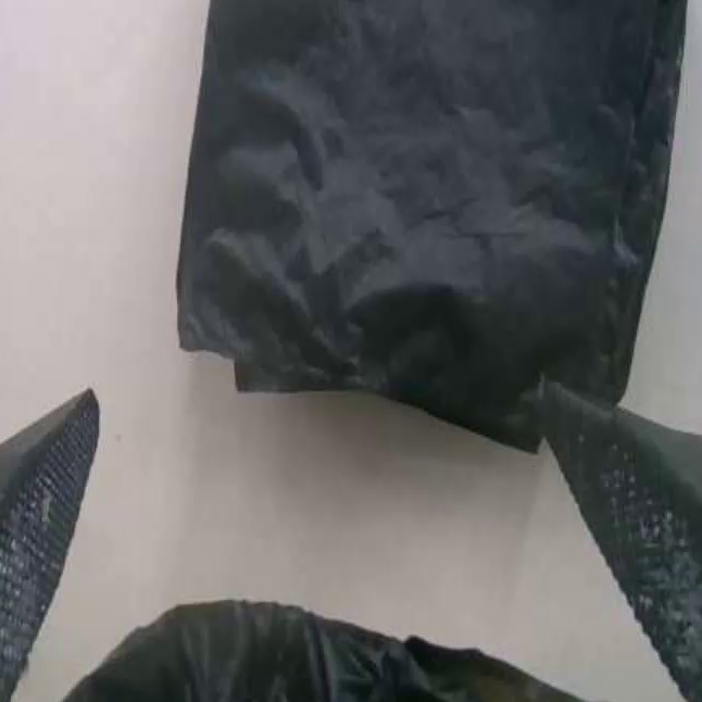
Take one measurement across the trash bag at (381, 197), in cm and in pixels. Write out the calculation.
Physical size ≈ 32.7 cm
Edges: (189, 175), (658, 231)
Size in pixels = √((658 - 189)² + (231 - 175)²) = 472 px
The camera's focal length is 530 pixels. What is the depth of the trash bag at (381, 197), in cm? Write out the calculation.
Distance = focal length · physical size / size in pixels = 530 · 32.7 / 472 = 36.7 cm
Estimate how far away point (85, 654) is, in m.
0.585
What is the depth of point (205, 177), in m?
0.407
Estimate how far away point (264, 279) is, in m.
0.395
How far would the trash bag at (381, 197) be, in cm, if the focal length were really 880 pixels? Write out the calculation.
Distance = focal length · physical size / size in pixels = 880 · 32.7 / 472 = 61.0 cm
